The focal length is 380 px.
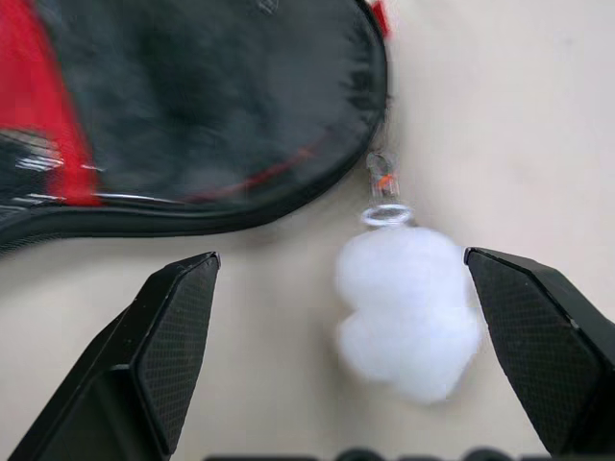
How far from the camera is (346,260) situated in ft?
0.500

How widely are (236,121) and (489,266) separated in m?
0.115

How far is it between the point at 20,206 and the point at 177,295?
0.100 metres

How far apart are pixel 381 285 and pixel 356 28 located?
0.124m

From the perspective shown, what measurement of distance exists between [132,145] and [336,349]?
11.3cm

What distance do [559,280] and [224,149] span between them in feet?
0.410

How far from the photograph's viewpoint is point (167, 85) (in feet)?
0.524

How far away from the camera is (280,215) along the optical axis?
6.18 inches

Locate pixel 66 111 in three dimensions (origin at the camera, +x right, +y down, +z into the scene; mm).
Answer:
(-92, -46, 147)

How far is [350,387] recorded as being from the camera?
0.140m

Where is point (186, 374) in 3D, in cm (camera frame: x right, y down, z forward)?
(-2.3, 2.9, 7.5)

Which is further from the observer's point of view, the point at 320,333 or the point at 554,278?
the point at 320,333

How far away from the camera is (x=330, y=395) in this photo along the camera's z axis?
0.453ft

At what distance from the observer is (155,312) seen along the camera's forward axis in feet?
0.221

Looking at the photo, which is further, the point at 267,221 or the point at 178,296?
the point at 267,221

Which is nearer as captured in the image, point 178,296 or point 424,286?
point 178,296

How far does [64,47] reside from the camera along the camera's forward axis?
15.3 cm

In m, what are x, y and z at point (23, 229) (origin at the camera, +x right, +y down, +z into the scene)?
(-0.101, 0.000, 0.136)

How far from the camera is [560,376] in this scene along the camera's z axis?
65mm

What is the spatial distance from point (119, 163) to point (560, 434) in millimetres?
156

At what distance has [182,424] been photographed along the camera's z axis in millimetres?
73
